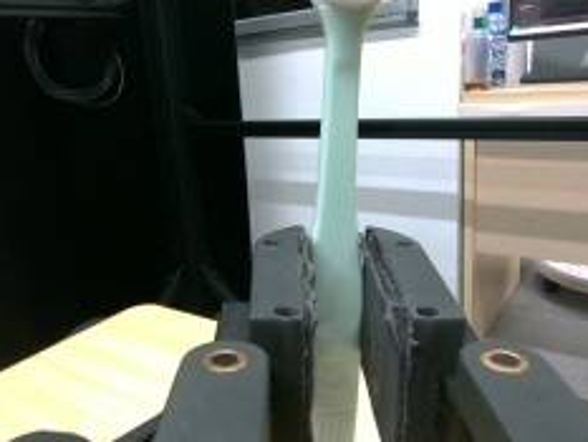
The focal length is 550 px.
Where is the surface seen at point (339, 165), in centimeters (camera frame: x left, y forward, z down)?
(-0.9, 10.9, -1.1)

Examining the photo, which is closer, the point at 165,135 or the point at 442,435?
the point at 442,435

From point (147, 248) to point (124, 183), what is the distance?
21.3cm

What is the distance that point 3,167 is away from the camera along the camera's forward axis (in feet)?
4.232

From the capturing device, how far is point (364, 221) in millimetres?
1563

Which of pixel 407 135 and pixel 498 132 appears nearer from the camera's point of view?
pixel 498 132

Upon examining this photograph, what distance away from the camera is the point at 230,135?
1414 mm

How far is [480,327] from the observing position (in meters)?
1.578

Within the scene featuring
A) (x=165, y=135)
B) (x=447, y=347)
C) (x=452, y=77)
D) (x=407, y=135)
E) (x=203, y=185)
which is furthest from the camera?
(x=203, y=185)

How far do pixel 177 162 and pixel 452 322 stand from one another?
148.3 cm

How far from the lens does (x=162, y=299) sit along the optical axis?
160.5 centimetres

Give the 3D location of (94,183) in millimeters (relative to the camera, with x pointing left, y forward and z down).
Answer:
(538, 1476, -102)

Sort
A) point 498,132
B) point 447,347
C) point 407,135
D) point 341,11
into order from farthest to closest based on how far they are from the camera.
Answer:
point 407,135 → point 498,132 → point 341,11 → point 447,347

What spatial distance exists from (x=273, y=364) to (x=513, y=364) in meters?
0.032

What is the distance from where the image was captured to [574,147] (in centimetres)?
125.1

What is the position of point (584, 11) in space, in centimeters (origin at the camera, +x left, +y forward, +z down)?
(-77.7, 149.0, -56.1)

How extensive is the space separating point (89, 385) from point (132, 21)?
4.057 feet

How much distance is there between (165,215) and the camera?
166.5cm

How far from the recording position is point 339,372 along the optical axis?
11.0 centimetres

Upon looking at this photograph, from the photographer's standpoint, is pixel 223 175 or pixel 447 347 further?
pixel 223 175

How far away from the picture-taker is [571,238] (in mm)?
1307

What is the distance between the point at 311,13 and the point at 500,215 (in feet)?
2.363

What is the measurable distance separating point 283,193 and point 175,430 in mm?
1634
